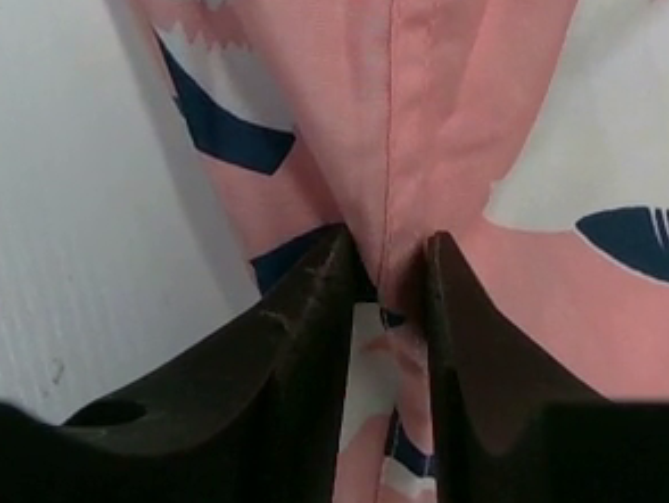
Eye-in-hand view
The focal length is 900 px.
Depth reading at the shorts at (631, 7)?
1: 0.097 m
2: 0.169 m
2
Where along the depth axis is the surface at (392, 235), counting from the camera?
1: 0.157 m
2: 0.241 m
1
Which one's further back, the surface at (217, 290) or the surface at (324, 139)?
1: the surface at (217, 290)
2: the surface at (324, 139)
1
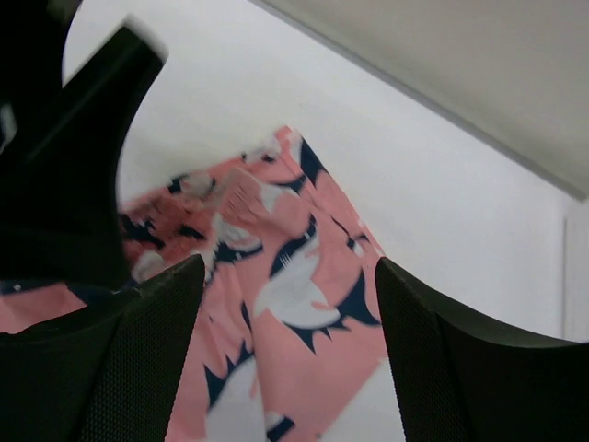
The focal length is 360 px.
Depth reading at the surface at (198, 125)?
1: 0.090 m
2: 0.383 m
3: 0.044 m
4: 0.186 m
2
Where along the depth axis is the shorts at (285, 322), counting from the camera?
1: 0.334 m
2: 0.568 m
1
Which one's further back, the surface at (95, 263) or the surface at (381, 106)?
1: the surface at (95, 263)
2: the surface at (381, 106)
2
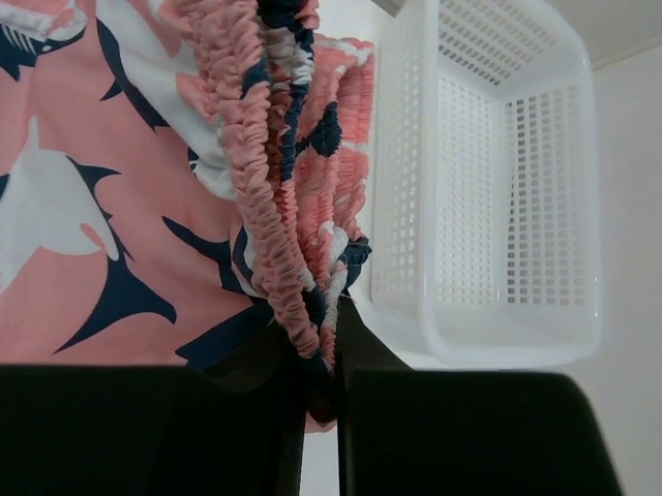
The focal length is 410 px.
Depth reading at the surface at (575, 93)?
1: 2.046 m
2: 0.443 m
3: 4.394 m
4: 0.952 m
2
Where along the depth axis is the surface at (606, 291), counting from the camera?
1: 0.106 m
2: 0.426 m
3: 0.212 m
2
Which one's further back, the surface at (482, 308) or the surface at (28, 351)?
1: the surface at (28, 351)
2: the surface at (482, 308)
2
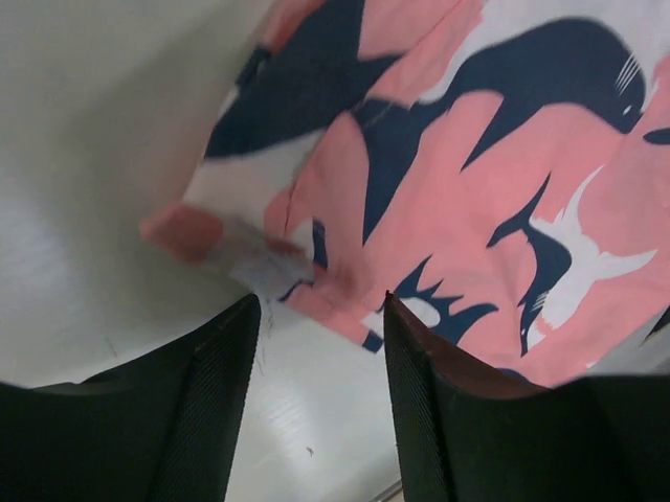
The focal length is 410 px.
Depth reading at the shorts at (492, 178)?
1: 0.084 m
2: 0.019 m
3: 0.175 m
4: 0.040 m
3
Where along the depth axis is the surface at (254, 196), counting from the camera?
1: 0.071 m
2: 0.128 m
2
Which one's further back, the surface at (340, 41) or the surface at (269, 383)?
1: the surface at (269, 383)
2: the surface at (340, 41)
1
